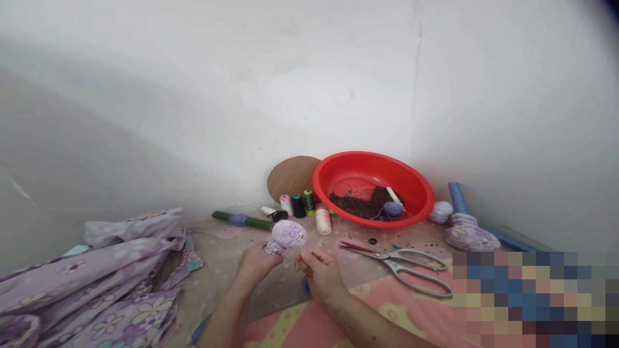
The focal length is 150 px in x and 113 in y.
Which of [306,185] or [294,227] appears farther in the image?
[306,185]

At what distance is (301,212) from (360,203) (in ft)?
0.742

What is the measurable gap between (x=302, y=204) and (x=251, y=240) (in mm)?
229

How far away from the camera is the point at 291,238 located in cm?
30.5

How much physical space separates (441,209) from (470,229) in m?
0.105

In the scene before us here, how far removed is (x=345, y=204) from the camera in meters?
0.564

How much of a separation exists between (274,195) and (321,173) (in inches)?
8.42

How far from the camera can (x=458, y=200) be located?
1.492ft

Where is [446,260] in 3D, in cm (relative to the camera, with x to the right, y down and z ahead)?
(32.0, 26.3, 33.9)

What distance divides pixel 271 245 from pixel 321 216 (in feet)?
0.773

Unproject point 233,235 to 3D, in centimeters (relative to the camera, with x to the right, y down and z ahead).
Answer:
(-23.8, 28.3, 51.2)

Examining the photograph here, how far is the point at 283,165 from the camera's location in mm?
567

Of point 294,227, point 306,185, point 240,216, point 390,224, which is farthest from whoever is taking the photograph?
point 306,185

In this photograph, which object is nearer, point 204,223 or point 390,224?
point 390,224

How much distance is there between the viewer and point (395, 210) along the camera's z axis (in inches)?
18.40

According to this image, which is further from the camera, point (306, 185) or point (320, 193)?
point (306, 185)

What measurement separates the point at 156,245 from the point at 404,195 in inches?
30.89

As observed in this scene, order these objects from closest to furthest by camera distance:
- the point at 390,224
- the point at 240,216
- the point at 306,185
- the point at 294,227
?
the point at 294,227, the point at 390,224, the point at 240,216, the point at 306,185

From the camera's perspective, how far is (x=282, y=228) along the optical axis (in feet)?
1.038

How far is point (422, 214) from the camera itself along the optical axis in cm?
42.8

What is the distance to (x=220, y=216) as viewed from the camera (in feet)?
1.945

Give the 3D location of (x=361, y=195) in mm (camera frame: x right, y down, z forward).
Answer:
(232, 122, 615)

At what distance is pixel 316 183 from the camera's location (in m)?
0.501
